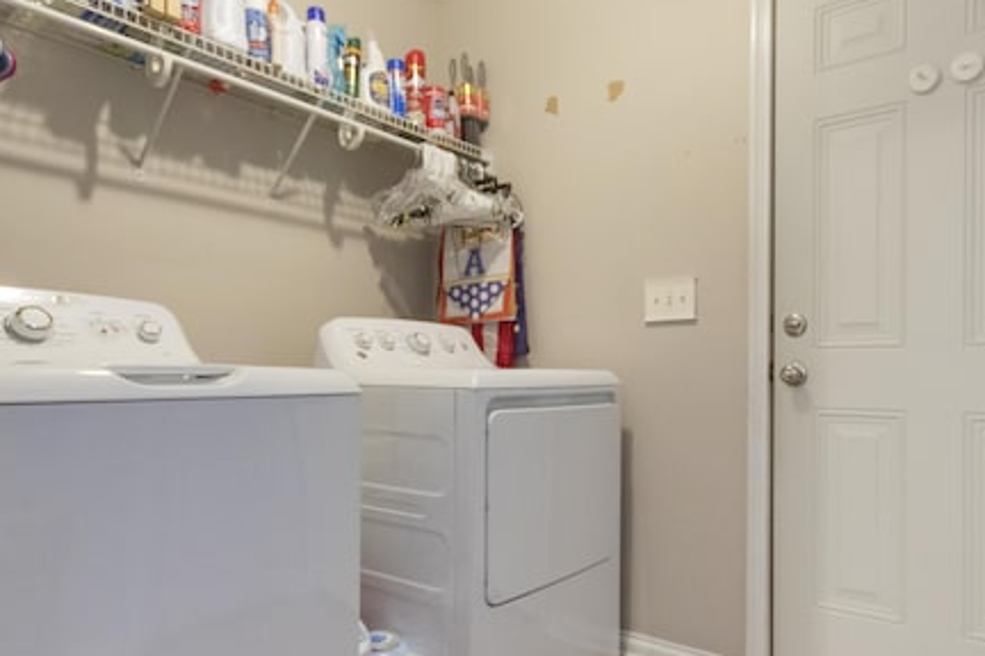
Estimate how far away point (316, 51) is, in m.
1.808
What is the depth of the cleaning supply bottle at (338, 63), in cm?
187.5
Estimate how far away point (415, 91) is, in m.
2.123
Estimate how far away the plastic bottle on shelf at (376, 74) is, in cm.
195.9
